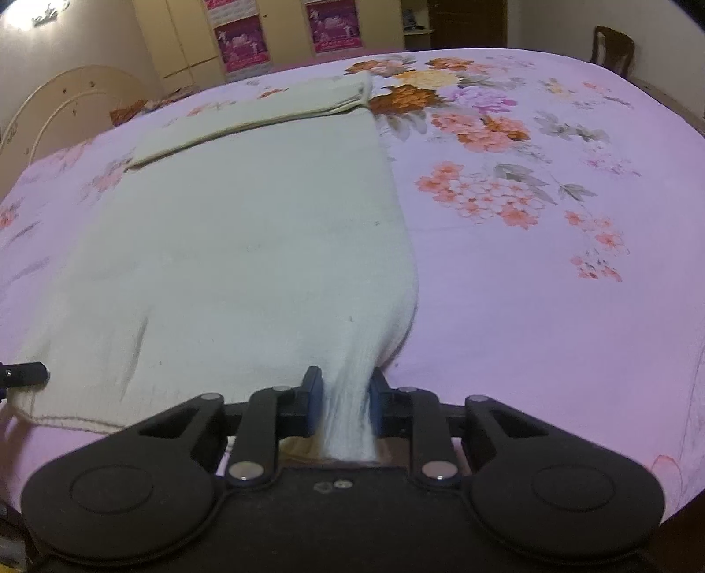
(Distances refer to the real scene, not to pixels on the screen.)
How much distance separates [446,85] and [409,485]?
20.40 inches

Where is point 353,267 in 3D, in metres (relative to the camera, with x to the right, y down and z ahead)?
(0.003, -0.019, 0.186)

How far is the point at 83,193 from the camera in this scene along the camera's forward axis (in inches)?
16.56

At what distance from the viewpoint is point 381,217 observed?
0.23 meters

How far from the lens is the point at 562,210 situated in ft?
0.70

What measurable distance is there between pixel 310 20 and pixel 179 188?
2.55m

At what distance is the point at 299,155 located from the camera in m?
0.30

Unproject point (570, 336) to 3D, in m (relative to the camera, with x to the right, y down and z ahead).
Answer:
(0.125, 0.019, 0.152)

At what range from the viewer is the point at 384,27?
1920mm

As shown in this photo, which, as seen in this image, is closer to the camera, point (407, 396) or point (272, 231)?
point (407, 396)

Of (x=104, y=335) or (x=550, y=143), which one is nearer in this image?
(x=104, y=335)

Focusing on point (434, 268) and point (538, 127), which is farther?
point (538, 127)

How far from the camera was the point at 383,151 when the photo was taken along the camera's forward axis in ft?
0.94

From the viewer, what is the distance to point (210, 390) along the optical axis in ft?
0.49

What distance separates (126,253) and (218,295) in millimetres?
155

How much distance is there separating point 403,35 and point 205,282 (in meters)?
2.84

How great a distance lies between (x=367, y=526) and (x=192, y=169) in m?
0.40

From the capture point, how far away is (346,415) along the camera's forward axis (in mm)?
133

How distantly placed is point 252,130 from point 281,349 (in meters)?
0.34

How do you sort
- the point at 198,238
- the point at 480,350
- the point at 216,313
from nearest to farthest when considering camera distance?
the point at 480,350 → the point at 216,313 → the point at 198,238

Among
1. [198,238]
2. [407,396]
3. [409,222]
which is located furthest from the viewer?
[198,238]

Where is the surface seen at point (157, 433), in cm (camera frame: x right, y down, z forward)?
(-4.9, 3.4, 6.9)

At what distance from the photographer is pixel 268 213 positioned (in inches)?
9.91
